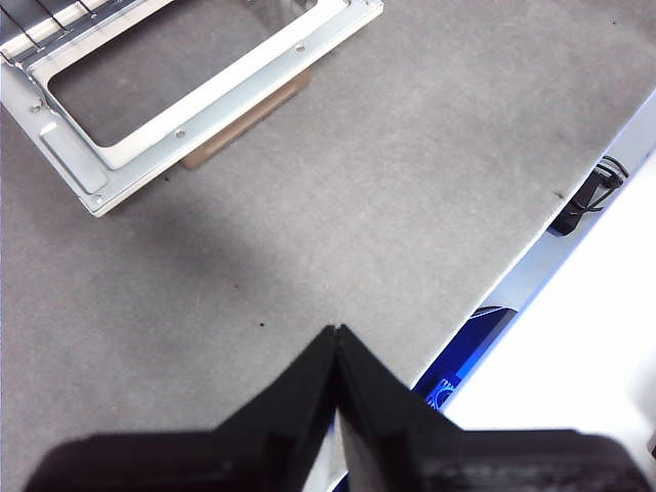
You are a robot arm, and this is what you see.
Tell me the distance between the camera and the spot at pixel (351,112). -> 41.8 centimetres.
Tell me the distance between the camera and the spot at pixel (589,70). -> 44.1 centimetres.
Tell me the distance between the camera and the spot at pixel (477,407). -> 34.2 centimetres.
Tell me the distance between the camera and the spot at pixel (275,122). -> 41.3 centimetres.
